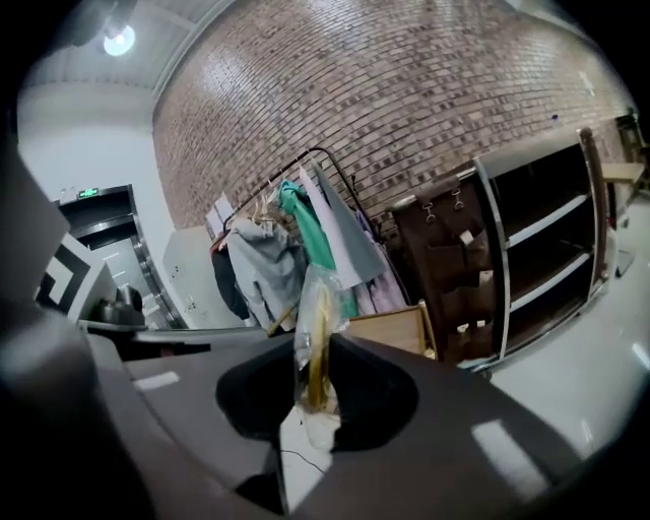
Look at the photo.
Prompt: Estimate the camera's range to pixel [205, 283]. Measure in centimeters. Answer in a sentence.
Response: Its depth is about 130.2 cm.

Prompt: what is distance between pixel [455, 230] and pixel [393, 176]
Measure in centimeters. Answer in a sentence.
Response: It comes to 57.0 cm.

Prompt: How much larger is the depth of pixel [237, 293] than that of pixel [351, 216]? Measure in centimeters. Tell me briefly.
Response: Estimated 42.6 cm.

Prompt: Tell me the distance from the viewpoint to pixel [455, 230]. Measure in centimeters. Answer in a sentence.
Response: It's roughly 40.8 cm from the lens.

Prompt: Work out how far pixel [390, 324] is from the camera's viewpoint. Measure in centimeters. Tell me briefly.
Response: Roughly 53.7 cm from the viewpoint.

